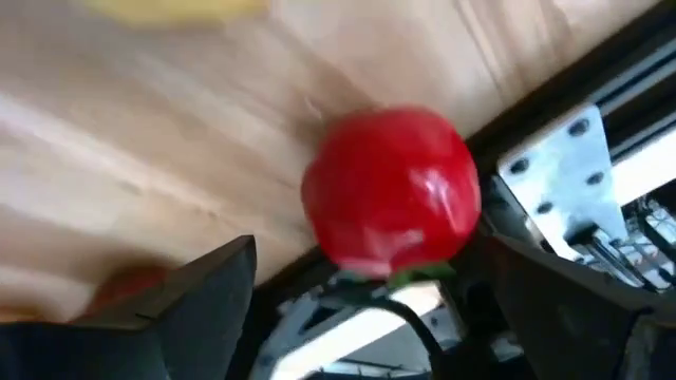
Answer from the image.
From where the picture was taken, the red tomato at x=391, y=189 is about 114 mm away.
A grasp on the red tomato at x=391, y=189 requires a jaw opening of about 66 mm.
